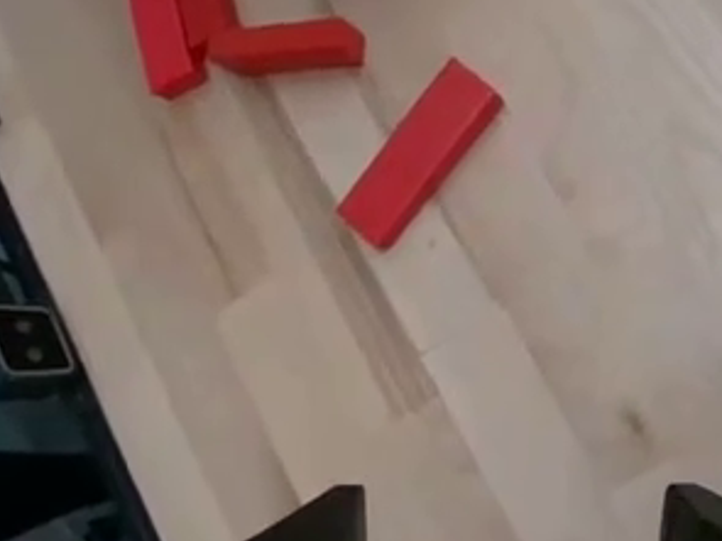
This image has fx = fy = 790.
### Which horizontal direction in the camera image points from the red block near (x=458, y=104) toward the small rectangular block near (x=177, y=69): right or left?
left

### Would a gripper entering from the right border of the photo reach the small rectangular block near (x=177, y=69) sooner than one entering from the left border?
no

